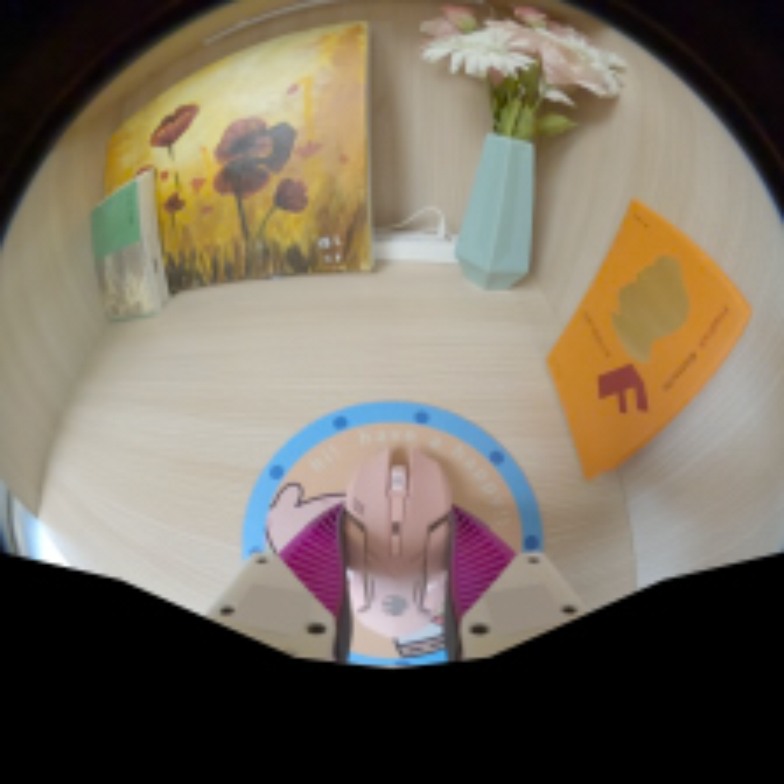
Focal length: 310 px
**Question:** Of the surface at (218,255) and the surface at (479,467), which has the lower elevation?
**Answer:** It's the surface at (479,467).

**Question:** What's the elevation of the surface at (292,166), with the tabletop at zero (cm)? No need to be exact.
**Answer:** Its height is 16 centimeters.

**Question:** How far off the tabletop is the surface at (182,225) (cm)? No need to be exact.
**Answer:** Its height is 11 centimeters.

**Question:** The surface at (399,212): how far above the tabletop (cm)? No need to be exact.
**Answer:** Its height is 6 centimeters.

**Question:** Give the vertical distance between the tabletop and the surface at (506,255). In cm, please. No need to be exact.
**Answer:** Its height is 6 centimeters.

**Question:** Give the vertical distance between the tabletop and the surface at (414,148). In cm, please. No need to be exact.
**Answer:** Its height is 16 centimeters.

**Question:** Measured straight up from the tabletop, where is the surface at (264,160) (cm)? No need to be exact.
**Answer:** Its height is 17 centimeters.

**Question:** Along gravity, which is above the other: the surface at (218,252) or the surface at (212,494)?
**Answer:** The surface at (218,252) is higher.

